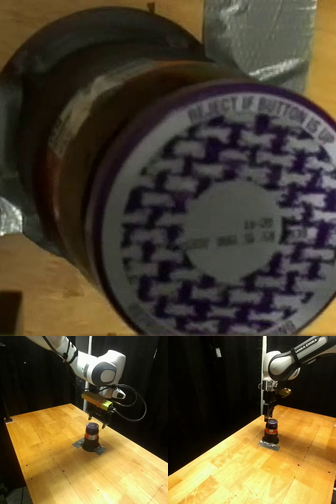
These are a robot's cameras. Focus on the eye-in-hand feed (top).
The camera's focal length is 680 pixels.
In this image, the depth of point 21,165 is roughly 25.1cm.
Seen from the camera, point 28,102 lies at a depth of 25.3cm.
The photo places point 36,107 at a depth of 24.1cm.
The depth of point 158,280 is 16.8cm.
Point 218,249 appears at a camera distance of 17.1cm.
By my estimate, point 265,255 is 17.5cm from the camera.
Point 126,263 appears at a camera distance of 16.6cm.
